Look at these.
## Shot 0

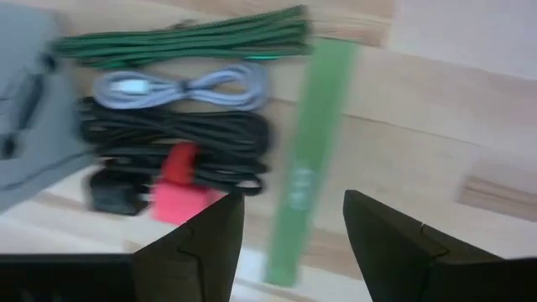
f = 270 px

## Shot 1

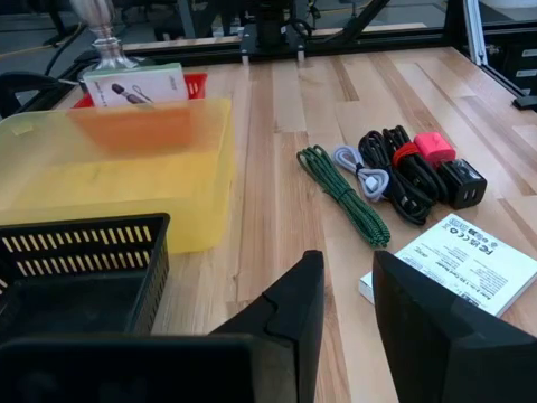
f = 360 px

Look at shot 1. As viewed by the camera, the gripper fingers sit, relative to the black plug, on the left.
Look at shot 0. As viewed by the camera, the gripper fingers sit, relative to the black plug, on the right.
